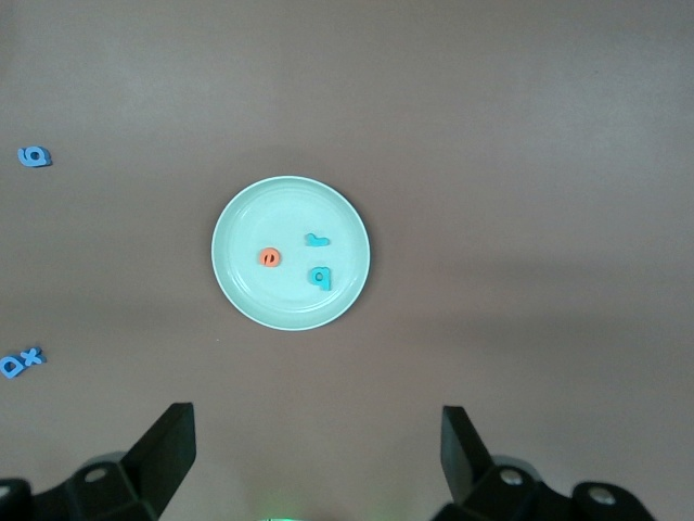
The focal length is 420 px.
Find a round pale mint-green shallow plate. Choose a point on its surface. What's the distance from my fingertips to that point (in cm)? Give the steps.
Where the fingertips would meet: at (322, 415), depth ≈ 16.4 cm
Round pale mint-green shallow plate: at (275, 212), depth ≈ 53.4 cm
Forward = object depth − fingertip depth = 53.4 − 16.4 = 37.0 cm
Right of the fingertips ≈ -8.3 cm
Down from the fingertips ≈ -12.3 cm
Total distance = √(forward² + right² + down²) = √(37.0² + (-8.3)² + (-12.3)²) = 39.9 cm
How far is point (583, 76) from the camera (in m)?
0.495
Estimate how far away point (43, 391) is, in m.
0.606
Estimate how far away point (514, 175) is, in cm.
52.4
